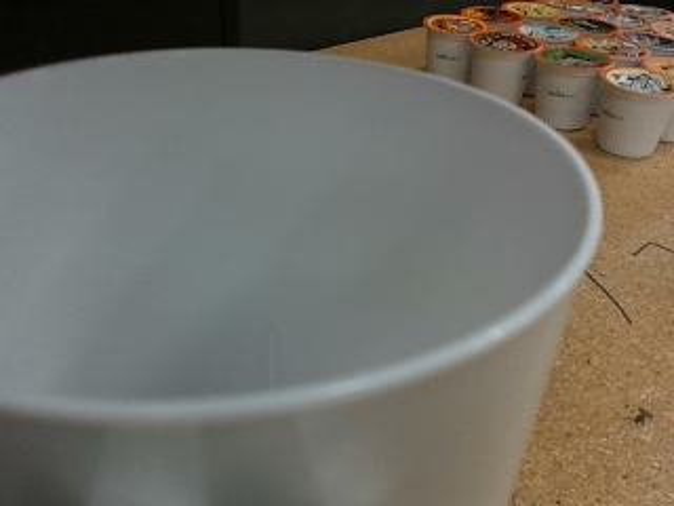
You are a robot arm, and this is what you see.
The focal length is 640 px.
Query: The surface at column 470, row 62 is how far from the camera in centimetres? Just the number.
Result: 47.4
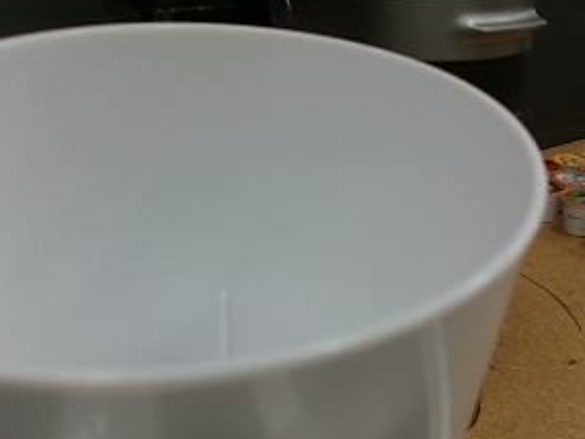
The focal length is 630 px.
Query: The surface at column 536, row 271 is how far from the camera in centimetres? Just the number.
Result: 68.4
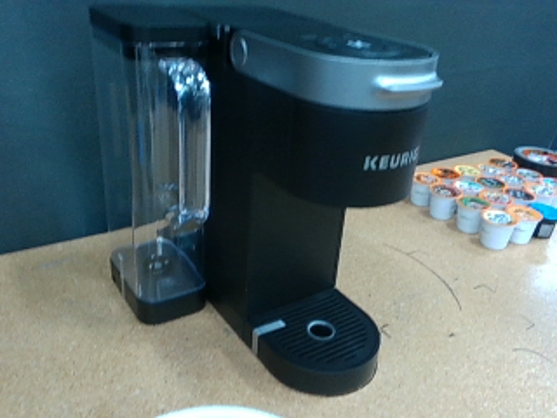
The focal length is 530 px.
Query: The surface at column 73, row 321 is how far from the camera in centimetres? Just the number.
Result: 55.8
